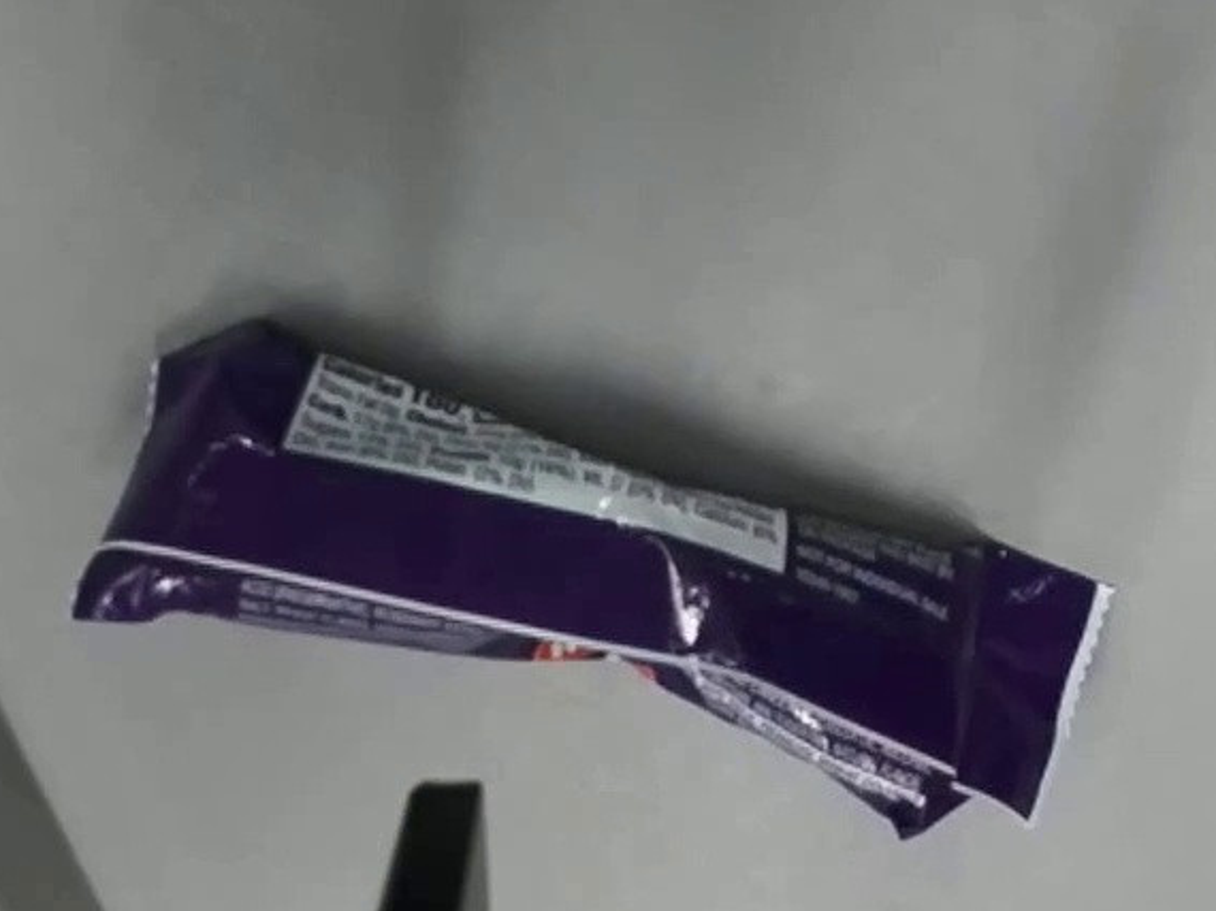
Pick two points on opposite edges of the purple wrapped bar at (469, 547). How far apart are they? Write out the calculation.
Physical size ~ 14.2 cm
Edge pixels: (137, 460), (1071, 707)
Size in the image = sqrt((1071 - 137)**2 + (707 - 460)**2) = 966 px
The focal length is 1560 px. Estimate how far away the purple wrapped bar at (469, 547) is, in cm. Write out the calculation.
Distance from the camera = focal length * physical size / size in the image = 1560 * 14.2 / 966 = 22.9 cm
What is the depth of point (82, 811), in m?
0.265
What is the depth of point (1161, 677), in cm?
25.3
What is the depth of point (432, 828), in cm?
14.5
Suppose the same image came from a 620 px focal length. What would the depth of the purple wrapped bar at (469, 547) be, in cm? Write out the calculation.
Distance from the camera = focal length * physical size / size in the image = 620 * 14.2 / 966 = 9.1 cm
